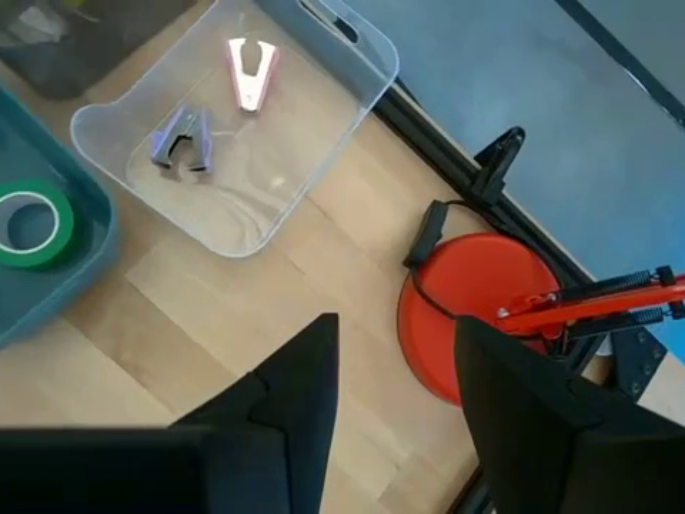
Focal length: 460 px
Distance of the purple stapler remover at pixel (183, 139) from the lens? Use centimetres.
Estimated at 36.5 centimetres.
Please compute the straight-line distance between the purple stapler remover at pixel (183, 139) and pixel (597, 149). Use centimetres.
It's about 151.8 centimetres.
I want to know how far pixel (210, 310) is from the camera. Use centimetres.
I'd say 35.9 centimetres.
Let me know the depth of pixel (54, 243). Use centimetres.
Its depth is about 31.8 centimetres.
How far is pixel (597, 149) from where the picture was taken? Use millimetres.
Somewhere near 1503 millimetres.
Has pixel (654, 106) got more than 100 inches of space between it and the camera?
no
